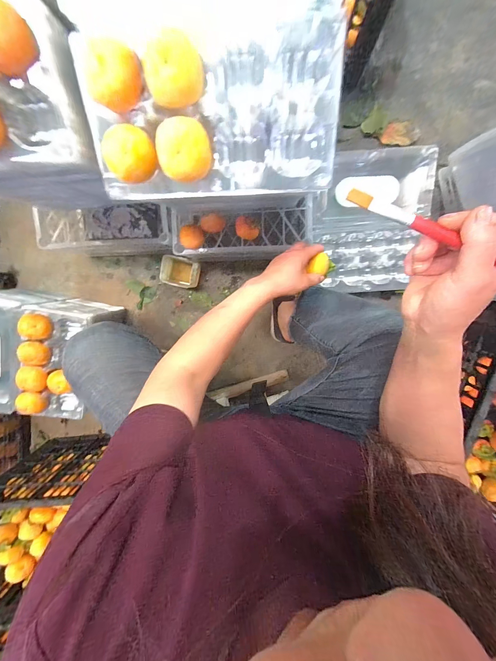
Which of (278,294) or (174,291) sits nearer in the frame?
(278,294)

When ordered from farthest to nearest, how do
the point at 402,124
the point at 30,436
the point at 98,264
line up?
the point at 30,436 > the point at 98,264 > the point at 402,124

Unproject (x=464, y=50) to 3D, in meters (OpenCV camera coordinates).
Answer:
(0.506, -0.656, 0.615)

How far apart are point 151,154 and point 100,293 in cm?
65.7

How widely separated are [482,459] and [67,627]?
102.3cm

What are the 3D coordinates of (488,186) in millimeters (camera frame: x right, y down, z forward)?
(416, -248, 454)

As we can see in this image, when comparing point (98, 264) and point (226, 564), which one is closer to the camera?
point (226, 564)

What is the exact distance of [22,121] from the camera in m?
0.31

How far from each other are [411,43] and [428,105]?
142 millimetres

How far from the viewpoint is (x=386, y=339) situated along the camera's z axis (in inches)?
14.46

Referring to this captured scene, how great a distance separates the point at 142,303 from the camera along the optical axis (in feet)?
2.63

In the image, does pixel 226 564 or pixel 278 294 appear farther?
pixel 278 294

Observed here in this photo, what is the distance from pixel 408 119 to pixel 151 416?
2.875 ft

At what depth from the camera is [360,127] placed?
2.191 feet

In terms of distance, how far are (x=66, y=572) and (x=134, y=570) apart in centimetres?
4.0

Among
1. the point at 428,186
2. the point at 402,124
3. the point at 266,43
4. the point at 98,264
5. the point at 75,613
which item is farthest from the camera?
the point at 98,264

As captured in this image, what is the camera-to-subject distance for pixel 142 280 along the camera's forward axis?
0.79 metres

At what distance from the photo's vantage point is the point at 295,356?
794 millimetres

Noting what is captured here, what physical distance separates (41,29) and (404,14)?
81.5 centimetres

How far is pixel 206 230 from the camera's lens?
595 mm

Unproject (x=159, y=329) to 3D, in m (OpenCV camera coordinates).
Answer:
(-0.277, -0.003, 0.826)

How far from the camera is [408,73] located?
2.093 ft

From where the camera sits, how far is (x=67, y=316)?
0.60m
